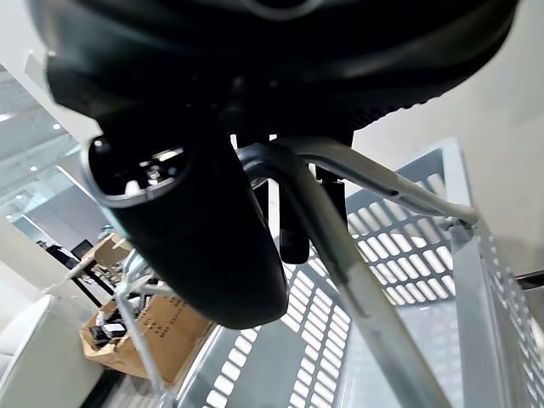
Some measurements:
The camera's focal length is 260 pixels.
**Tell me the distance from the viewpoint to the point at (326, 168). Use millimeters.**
About 90 mm

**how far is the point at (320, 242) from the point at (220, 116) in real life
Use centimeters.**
About 4.8 cm

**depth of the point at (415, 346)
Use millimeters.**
About 97 mm

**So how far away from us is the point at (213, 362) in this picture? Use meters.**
About 0.268 m

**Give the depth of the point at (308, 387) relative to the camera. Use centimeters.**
About 32.3 cm

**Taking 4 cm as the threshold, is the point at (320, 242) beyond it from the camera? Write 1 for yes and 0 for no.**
1

